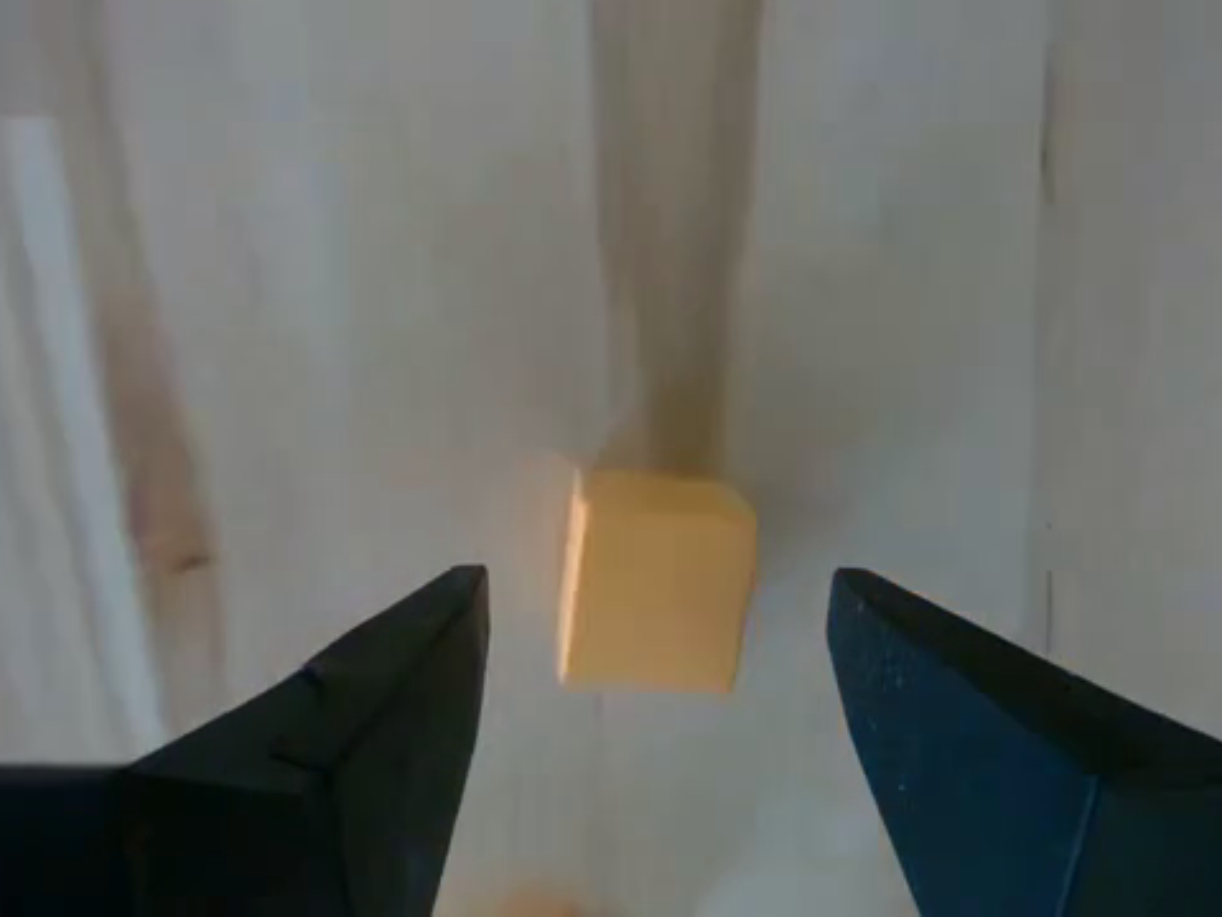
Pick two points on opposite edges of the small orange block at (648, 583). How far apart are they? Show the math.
Real span ≈ 2.9 cm
Edge pixels: (566, 574), (748, 594)
Span in the image = √((748 - 566)² + (594 - 574)²) = 183 px
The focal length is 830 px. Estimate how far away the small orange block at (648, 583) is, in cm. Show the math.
Distance = focal length · real span / span in the image = 830 · 2.9 / 183 = 13.2 cm
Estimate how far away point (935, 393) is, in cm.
15.2
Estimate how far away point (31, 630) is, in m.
0.15
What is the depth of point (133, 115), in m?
0.14
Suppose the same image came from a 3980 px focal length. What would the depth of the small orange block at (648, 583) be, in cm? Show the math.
Distance = focal length · real span / span in the image = 3980 · 2.9 / 183 = 63.1 cm
